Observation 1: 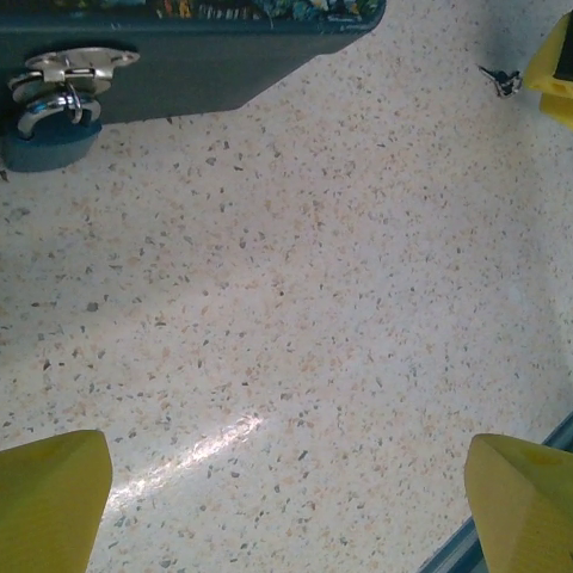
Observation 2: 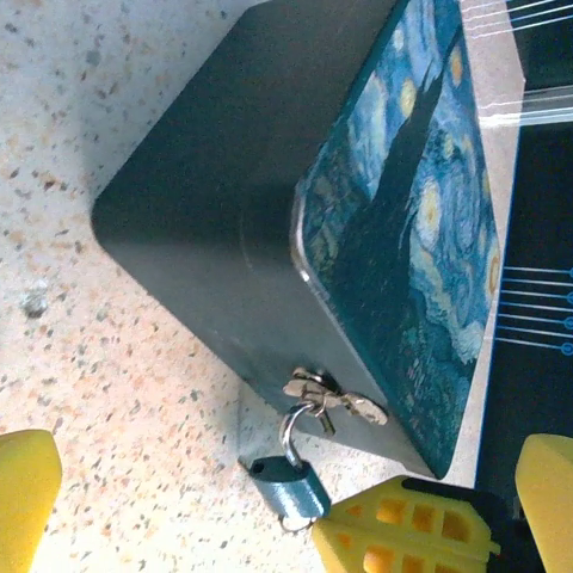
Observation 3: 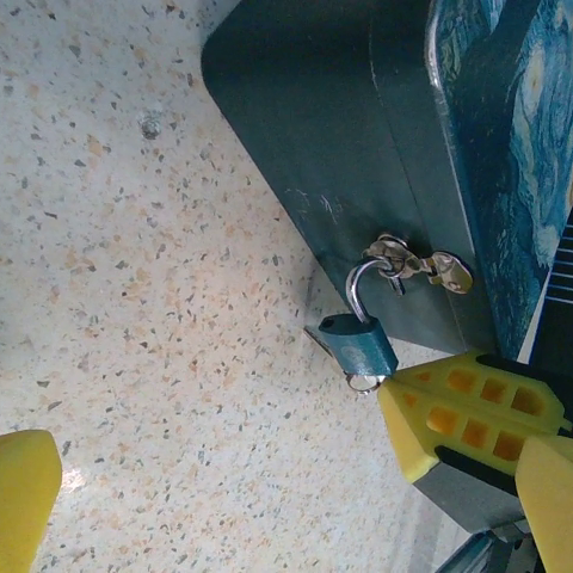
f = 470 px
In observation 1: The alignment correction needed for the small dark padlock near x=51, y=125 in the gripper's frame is 6.4 cm left and 5.5 cm up.
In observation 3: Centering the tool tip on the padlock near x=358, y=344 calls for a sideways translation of 2.7 cm right.
